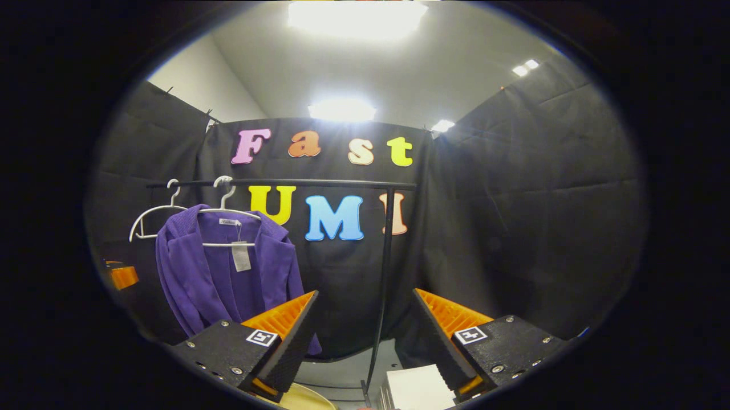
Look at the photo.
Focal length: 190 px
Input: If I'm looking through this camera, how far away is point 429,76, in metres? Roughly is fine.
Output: Point 429,76 sits about 2.04 m away.
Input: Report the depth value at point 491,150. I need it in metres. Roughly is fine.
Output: I'd estimate 0.71 m.
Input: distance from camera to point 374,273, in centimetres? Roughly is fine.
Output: 122 cm, roughly.
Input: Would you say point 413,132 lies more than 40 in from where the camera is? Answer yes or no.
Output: Yes.
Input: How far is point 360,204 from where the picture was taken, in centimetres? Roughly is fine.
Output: Around 129 cm.
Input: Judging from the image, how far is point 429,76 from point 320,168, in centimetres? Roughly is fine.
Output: Straight line: 259 cm.
